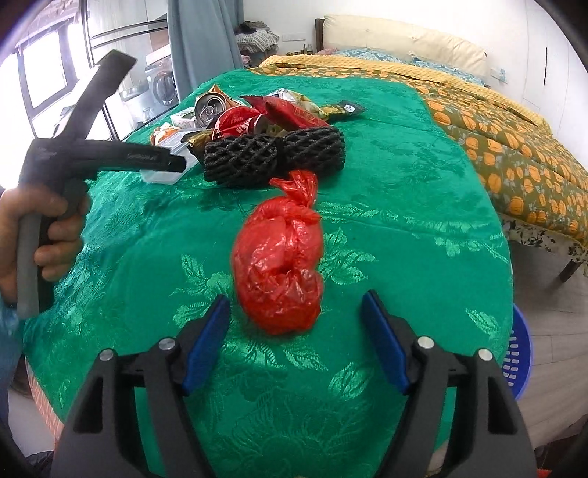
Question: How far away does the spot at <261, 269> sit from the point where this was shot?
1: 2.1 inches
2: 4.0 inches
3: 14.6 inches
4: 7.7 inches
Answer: 2

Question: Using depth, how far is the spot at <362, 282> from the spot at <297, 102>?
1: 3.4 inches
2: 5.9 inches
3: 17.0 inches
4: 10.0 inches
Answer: 4

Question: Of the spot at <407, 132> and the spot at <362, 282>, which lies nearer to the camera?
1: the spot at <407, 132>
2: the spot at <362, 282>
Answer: 2

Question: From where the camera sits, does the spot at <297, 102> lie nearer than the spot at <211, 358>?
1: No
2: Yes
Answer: 1

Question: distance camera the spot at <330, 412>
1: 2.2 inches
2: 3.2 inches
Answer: 2

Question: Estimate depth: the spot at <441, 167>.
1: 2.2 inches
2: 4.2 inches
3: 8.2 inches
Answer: 3

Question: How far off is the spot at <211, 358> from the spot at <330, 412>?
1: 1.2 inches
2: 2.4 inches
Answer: 2

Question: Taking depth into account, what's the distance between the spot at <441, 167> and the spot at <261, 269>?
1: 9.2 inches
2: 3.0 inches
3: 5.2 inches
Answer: 1

